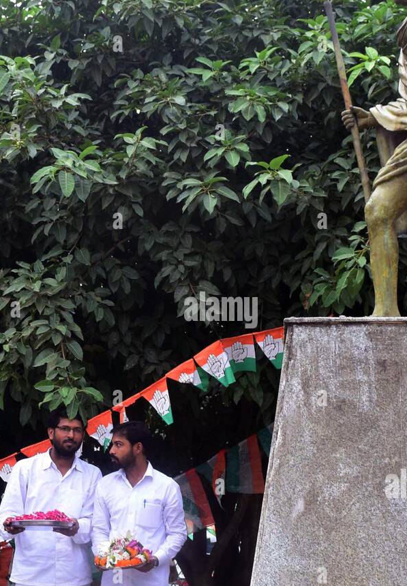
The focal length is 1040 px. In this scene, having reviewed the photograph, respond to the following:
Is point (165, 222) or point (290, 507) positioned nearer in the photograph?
point (290, 507)

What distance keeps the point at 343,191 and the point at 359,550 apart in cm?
337

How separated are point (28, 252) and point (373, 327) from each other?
4084 millimetres

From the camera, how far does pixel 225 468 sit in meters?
8.52

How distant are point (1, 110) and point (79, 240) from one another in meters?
1.26

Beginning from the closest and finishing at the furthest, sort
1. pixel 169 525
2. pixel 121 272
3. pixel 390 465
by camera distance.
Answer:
pixel 390 465
pixel 169 525
pixel 121 272

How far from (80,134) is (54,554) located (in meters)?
3.61

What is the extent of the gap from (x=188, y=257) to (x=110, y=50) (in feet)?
7.08

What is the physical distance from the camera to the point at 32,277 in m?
8.01

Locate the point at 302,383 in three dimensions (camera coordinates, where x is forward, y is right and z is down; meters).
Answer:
(5.76, 0.55, 0.51)

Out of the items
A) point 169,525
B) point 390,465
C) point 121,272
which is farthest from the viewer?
point 121,272

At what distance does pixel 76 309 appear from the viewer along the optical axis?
27.8 feet

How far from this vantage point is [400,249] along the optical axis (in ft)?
26.7

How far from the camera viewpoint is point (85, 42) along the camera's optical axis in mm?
9020

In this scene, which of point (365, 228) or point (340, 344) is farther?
point (365, 228)

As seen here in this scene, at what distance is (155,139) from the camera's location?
824cm

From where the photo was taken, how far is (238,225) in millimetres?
7995

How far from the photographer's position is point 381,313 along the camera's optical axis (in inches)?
238

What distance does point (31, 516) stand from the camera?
6.65 meters

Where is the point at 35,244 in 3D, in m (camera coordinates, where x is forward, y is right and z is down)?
(8.73, -1.41, -0.41)

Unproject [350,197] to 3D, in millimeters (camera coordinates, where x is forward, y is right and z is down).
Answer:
(7959, 1127, -726)

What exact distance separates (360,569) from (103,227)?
383cm

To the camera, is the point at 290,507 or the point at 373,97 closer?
the point at 290,507
